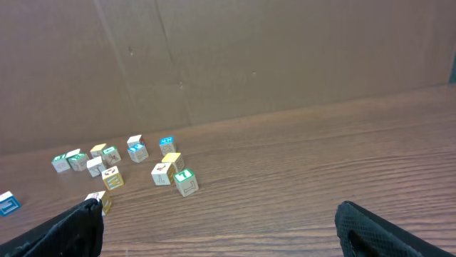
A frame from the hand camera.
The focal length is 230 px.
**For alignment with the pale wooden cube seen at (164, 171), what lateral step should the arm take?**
Estimate: 113 millimeters to the left.

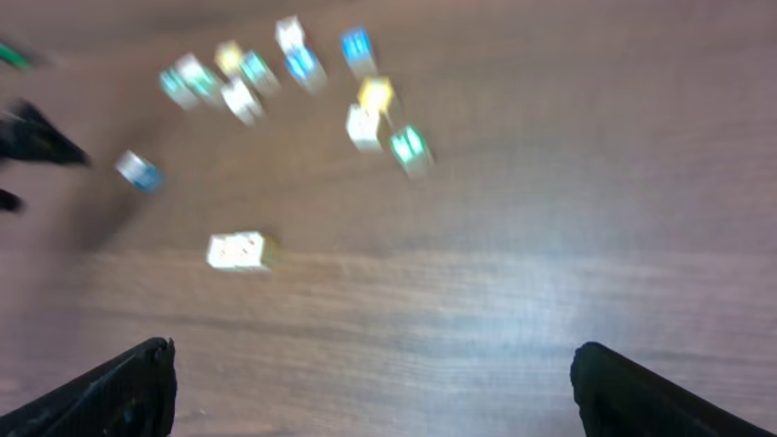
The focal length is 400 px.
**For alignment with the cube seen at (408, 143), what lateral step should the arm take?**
Estimate: 21 millimeters to the right.

